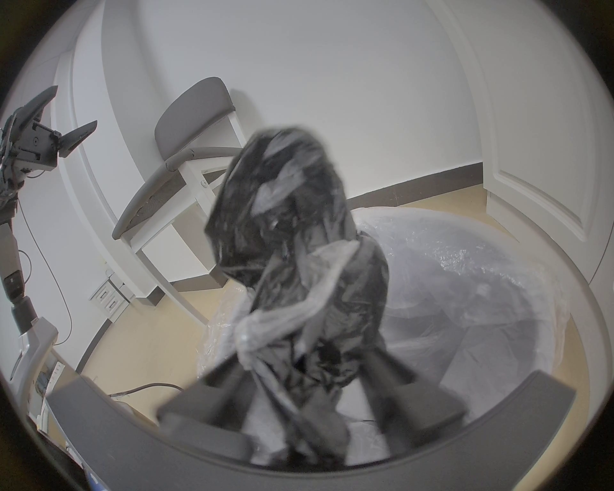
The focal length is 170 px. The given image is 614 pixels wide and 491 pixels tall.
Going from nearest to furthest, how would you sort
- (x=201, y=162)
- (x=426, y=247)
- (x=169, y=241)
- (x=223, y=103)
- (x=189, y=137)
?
(x=426, y=247) → (x=201, y=162) → (x=223, y=103) → (x=189, y=137) → (x=169, y=241)

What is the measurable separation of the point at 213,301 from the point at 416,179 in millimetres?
976

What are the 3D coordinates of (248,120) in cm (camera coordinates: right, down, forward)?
(-23.0, -49.4, 53.2)

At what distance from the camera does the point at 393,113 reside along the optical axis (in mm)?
430

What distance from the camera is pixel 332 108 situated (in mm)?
467

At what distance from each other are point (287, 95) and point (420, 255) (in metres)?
0.67

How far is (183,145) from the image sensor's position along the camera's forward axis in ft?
1.64

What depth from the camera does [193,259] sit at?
2.109 ft

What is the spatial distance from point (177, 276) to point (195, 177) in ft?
2.65

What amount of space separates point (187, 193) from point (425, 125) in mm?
740

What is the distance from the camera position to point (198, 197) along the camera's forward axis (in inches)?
10.33

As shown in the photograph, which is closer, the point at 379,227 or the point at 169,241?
the point at 379,227

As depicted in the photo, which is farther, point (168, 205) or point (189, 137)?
point (189, 137)

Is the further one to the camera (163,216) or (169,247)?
(169,247)

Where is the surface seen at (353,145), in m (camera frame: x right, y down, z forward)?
(0.168, -0.363, 0.531)

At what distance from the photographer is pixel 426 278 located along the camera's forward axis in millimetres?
110

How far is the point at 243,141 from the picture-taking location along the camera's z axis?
0.51 metres

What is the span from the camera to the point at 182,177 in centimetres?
24.3

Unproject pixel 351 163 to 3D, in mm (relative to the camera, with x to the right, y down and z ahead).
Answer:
(166, -309, 571)

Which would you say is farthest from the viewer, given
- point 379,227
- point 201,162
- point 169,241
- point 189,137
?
point 169,241

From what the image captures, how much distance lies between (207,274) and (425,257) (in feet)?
2.60

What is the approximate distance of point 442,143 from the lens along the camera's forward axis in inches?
17.31

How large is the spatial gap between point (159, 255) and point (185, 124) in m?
0.67
